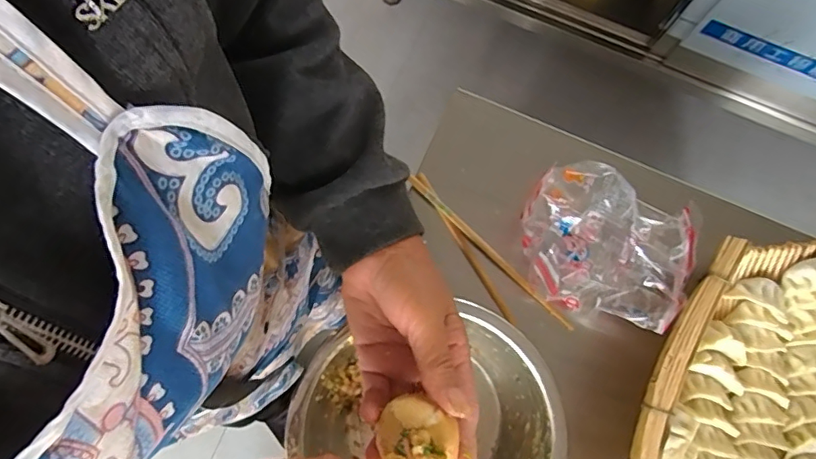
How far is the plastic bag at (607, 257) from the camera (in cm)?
52.0
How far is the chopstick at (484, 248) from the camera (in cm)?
55.9
